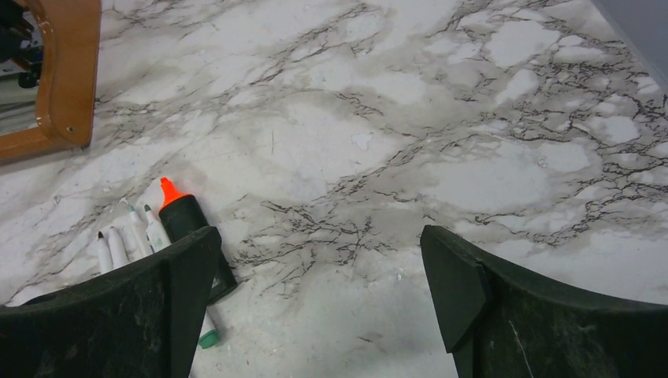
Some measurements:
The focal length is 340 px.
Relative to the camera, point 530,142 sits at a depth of 23.8 centimeters.
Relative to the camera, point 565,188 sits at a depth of 22.4 centimeters.
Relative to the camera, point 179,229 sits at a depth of 23.0 centimeters.
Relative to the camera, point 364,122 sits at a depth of 25.9 centimeters.
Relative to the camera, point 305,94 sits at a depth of 27.5 centimeters.
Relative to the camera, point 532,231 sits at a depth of 21.6 centimeters.
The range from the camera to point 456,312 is 11.0 centimeters.
